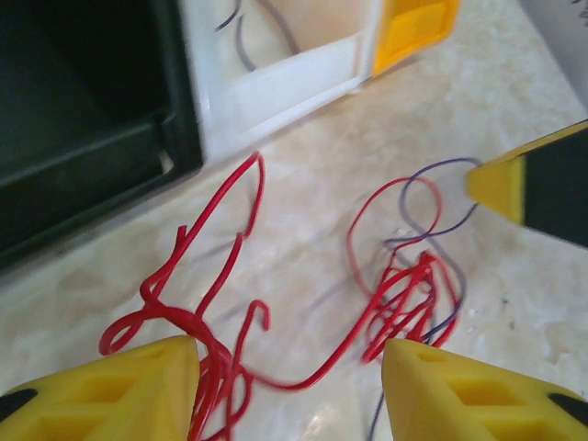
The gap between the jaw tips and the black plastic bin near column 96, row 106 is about 0.13 m.
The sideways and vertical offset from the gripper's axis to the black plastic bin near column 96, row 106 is 0.08 m to the left and 0.05 m up.
